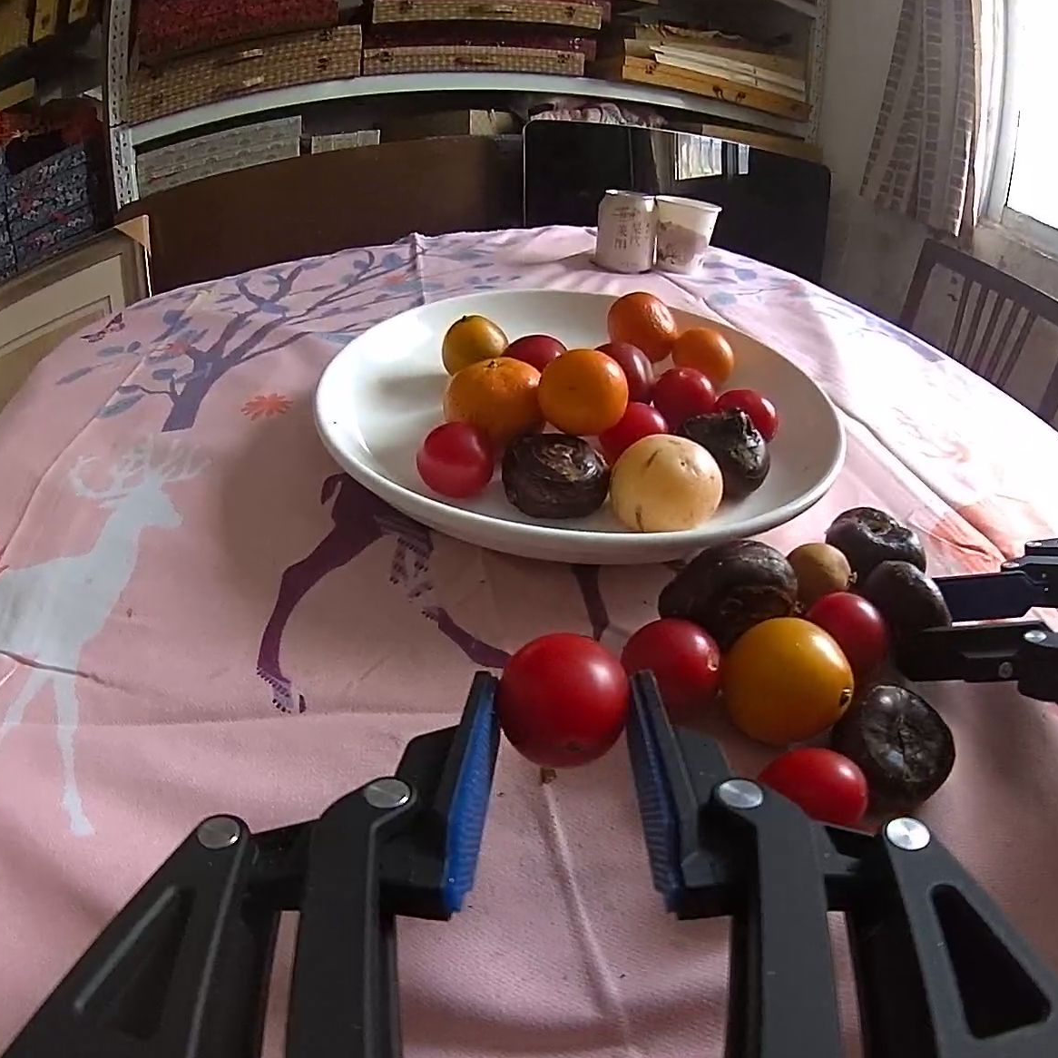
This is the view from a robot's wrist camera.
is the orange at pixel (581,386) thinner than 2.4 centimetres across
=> Nope.
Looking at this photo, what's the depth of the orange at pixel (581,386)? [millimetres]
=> Maybe 212 millimetres.
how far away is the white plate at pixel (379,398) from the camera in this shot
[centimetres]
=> I'd estimate 27.1 centimetres.
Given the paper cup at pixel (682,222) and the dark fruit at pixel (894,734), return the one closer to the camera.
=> The dark fruit is nearer.
